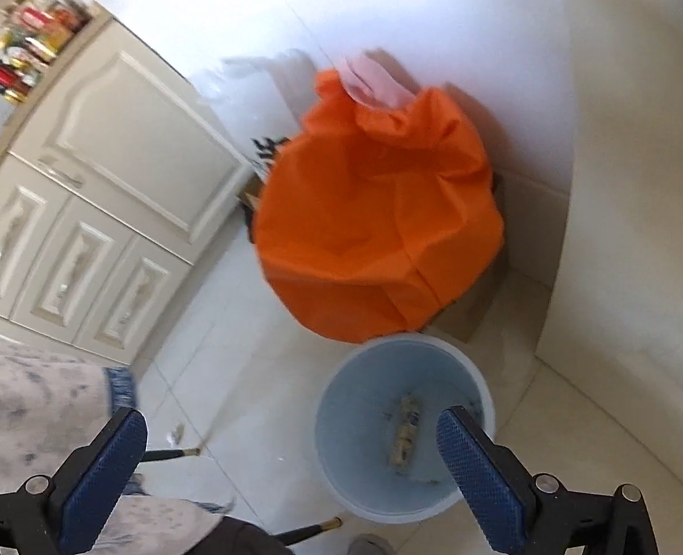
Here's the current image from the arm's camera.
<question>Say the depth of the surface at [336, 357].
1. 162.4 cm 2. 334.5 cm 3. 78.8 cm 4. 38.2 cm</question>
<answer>3. 78.8 cm</answer>
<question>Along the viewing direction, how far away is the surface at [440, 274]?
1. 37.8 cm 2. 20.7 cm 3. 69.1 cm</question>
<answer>1. 37.8 cm</answer>
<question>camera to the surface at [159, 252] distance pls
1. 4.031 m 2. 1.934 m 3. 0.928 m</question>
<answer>3. 0.928 m</answer>
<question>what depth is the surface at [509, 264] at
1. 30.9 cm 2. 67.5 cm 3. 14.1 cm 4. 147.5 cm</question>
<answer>2. 67.5 cm</answer>
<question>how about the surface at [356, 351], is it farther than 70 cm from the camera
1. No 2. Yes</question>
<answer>1. No</answer>
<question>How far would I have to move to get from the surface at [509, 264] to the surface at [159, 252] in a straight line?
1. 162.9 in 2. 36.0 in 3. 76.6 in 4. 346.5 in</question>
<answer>2. 36.0 in</answer>
